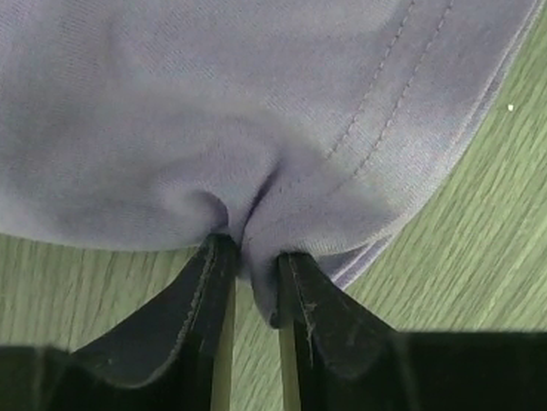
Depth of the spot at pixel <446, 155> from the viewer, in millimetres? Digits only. 132
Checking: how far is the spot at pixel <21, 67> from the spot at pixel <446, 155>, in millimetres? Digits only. 92
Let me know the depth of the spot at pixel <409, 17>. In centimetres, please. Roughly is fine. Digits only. 11
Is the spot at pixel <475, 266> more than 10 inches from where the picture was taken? no
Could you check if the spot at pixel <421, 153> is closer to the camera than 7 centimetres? no
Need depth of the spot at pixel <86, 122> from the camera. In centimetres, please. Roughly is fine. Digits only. 12
